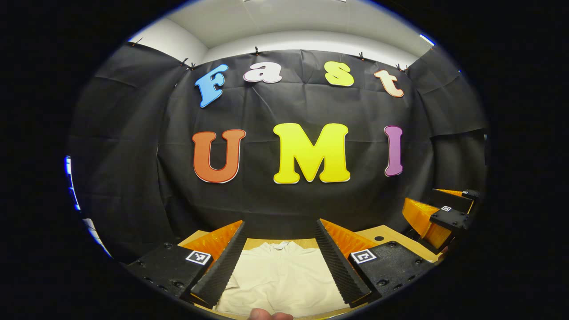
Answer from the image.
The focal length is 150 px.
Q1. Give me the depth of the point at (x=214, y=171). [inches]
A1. 23.6 in.

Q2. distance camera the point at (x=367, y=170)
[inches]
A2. 21.9 in.

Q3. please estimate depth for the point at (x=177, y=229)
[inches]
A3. 23.0 in.

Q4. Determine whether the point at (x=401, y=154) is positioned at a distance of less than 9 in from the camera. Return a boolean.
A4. False

